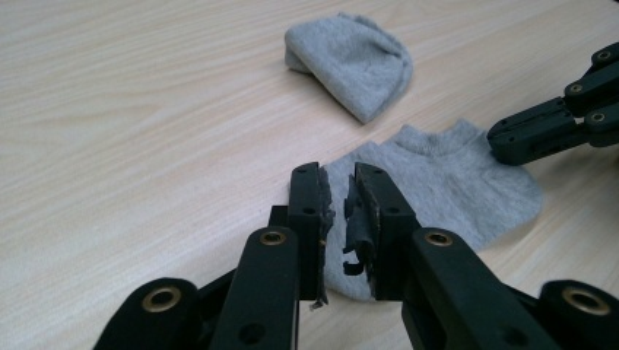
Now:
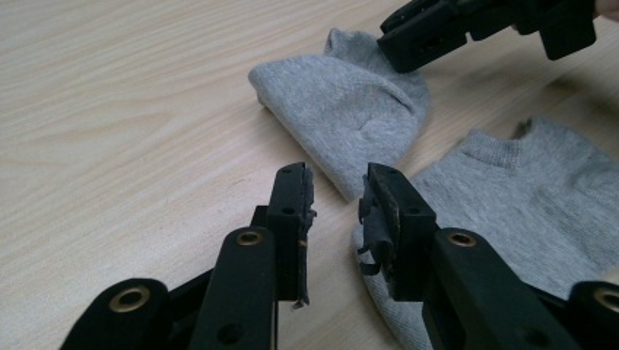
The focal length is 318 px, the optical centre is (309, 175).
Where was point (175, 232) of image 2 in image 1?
[155, 202]
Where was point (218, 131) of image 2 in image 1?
[194, 123]
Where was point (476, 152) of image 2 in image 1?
[405, 142]
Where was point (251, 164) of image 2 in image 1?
[222, 150]
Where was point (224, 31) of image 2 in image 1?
[203, 38]
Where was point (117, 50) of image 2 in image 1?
[107, 50]
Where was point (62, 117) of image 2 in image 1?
[56, 105]
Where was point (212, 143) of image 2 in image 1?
[189, 132]
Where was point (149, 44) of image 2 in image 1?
[136, 46]
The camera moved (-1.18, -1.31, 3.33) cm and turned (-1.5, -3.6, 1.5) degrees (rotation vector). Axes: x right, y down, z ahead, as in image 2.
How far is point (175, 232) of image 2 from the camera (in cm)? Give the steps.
Match in image 1: (155, 202)
Lens distortion: small
Without the rotation = (155, 202) rotated by (1.5, 3.6, -1.5) degrees = (180, 197)
Parallax in y = 197 - 232 = -35 px
Pixels from centre = 197 - 175 = 22 px
Depth = (focal length × move down - pixels from centre × move ahead) / parallax = (318 × (-1.31) - 22 × 3.33) / (-35) = (-416.58 - 73.26) / (-35) = -489.84 / (-35) = 14.0 cm
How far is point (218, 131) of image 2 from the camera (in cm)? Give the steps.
Match in image 1: (194, 123)
Lens distortion: small
Without the rotation = (194, 123) rotated by (1.5, 3.6, -1.5) degrees = (214, 118)
Parallax in y = 118 - 131 = -13 px
Pixels from centre = 118 - 175 = -57 px
Depth = (focal length × move down - pixels from centre × move ahead) / parallax = (318 × (-1.31) - (-57) × 3.33) / (-13) = (-416.58 - (-189.81)) / (-13) = -226.77 / (-13) = 17.4 cm
